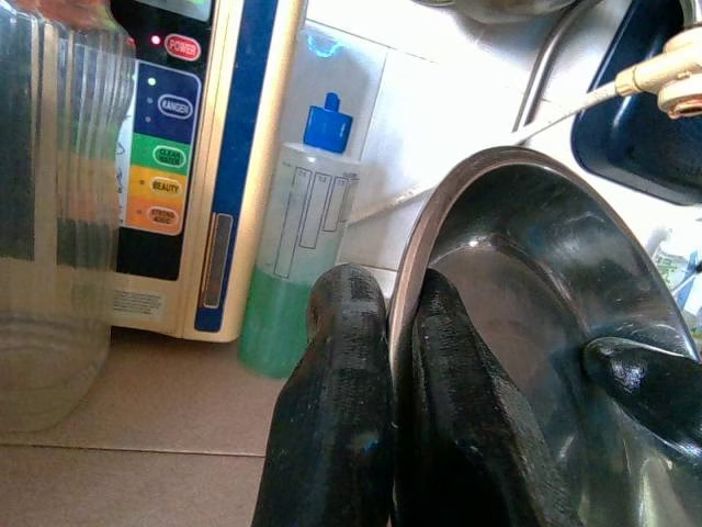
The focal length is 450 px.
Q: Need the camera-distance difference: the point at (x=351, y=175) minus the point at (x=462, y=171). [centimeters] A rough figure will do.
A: Depth difference is 18 cm.
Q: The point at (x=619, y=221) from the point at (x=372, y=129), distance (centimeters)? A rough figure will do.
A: About 33 cm.
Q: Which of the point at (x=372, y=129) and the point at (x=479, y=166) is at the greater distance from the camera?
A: Farther: the point at (x=372, y=129)
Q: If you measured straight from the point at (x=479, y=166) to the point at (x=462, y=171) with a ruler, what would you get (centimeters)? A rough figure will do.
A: Roughly 1 cm in a straight line.
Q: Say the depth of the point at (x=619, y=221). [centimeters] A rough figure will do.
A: The depth is 17 cm.
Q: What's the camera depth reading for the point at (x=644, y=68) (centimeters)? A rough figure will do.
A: Somewhere near 33 cm.
